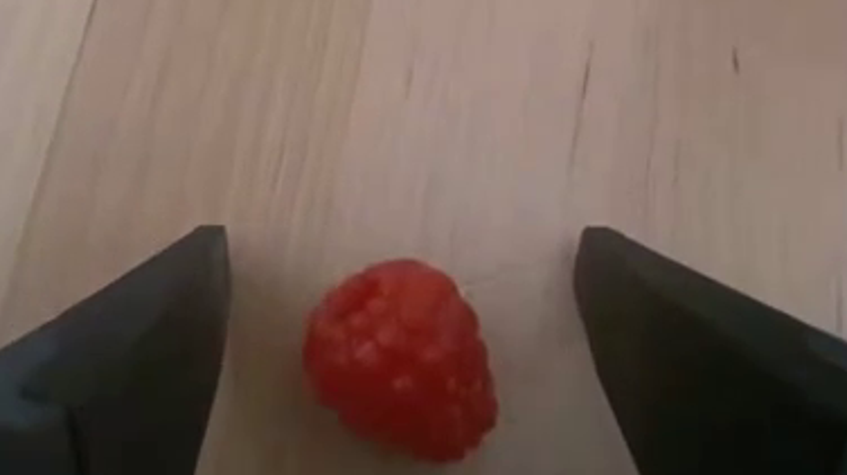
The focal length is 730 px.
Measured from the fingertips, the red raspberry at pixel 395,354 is 19 mm away.
